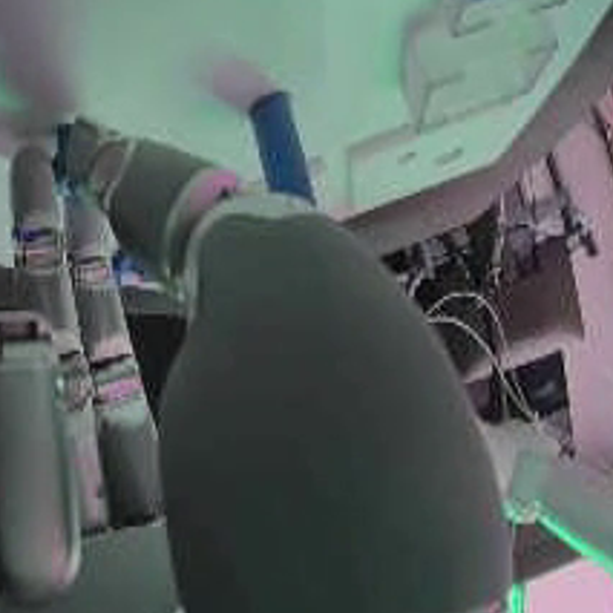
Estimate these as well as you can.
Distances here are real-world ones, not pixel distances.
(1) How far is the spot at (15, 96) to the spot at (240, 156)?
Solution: ~0.107 metres
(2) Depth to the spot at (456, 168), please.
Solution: ~0.343 metres
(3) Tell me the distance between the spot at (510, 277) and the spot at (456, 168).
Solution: ~1.477 metres
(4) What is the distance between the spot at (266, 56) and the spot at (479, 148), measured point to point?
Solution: ~0.258 metres
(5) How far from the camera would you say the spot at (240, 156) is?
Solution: ~0.176 metres
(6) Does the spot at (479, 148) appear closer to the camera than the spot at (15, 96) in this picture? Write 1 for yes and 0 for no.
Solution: 0
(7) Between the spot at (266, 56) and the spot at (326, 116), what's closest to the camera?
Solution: The spot at (266, 56)
